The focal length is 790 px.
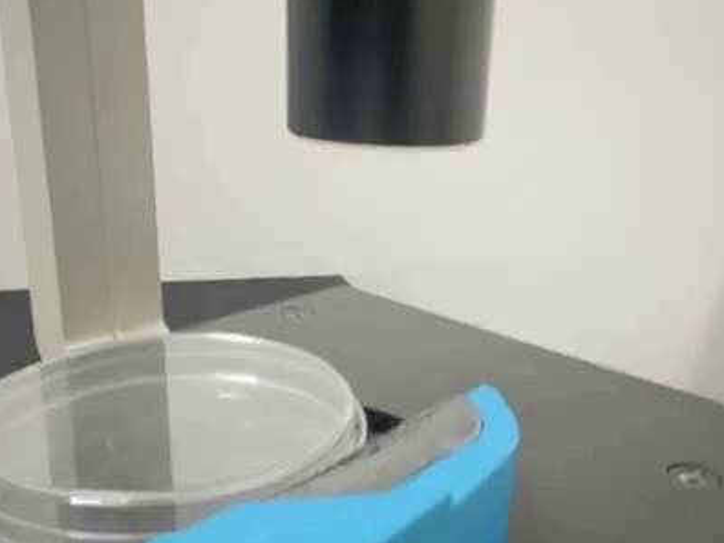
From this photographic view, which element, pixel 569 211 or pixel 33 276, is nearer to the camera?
pixel 33 276

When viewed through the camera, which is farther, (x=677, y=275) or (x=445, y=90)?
(x=677, y=275)

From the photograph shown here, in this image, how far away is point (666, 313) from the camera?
0.342m

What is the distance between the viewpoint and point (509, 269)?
0.412 m

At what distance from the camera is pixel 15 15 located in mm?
239

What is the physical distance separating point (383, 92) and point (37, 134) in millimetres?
128

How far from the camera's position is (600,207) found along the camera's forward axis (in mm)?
363

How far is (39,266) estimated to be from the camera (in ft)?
0.820

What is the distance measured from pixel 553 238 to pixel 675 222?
0.066m

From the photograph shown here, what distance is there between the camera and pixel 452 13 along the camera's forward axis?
0.160 meters

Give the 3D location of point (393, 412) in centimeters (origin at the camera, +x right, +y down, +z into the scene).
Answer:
(0.8, 3.5, 19.4)

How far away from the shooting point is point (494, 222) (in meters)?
0.415

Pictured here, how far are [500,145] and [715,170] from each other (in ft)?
0.374

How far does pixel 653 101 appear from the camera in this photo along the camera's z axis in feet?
1.100

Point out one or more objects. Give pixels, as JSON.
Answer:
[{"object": "clear round petri dish", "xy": [156, 426]}]

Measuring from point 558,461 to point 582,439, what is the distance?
1.2 cm

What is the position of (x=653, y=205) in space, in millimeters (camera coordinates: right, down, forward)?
(125, -28, 341)

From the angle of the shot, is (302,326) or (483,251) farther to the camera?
(483,251)
